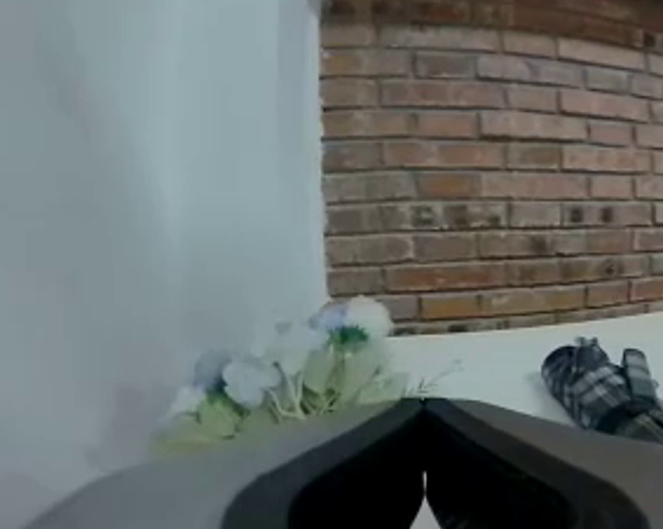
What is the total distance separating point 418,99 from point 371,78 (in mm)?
96

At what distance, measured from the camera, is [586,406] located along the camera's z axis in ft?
0.722

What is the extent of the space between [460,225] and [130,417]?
1.898ft

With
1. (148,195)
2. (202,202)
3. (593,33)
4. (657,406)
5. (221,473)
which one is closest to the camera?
(221,473)

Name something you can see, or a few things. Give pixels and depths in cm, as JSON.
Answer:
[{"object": "umbrella", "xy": [607, 385], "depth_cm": 21.2}]

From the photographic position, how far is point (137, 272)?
399mm

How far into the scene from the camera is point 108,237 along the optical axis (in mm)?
351

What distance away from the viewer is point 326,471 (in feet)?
0.238

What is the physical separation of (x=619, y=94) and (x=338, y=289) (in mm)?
718

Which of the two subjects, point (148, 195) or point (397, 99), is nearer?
point (148, 195)

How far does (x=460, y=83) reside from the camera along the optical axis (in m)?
0.573

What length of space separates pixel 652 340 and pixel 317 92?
66.9cm

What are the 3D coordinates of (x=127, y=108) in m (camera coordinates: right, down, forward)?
(-0.233, -0.164, 0.362)

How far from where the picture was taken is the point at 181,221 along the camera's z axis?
0.473 meters

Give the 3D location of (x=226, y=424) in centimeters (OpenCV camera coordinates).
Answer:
(-7.9, 11.6, 25.3)

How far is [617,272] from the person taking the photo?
599 millimetres

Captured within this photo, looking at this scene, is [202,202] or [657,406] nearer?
[657,406]

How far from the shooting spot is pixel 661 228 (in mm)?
564
